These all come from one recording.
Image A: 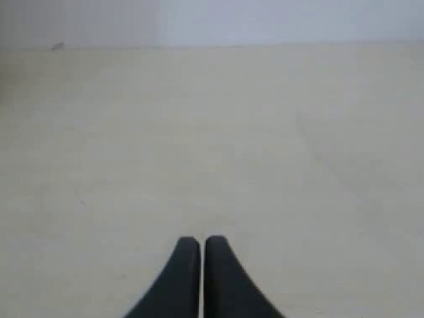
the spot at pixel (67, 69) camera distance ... 23.3in
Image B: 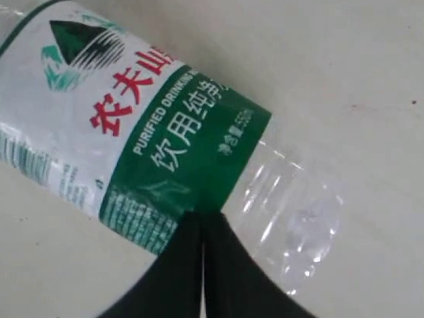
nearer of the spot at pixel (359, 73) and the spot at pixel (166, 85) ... the spot at pixel (166, 85)
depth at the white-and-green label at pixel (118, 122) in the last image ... 4.8in
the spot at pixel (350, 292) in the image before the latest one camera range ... 11.2in
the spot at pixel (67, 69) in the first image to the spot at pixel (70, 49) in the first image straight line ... 2.8in
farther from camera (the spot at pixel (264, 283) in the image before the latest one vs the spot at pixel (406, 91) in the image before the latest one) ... the spot at pixel (406, 91) in the image before the latest one
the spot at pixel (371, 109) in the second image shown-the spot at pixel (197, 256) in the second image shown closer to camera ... the spot at pixel (197, 256) in the second image shown
